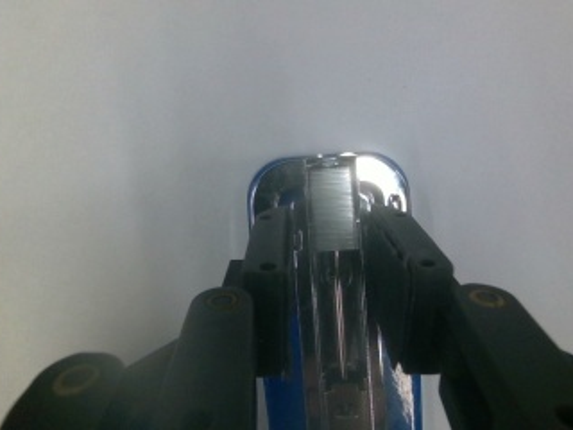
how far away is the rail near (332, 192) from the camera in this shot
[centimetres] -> 9.3
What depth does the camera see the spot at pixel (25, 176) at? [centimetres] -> 15.5
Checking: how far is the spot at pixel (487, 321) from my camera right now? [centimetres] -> 6.2
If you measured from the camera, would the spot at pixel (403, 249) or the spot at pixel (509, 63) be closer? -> spot at pixel (403, 249)
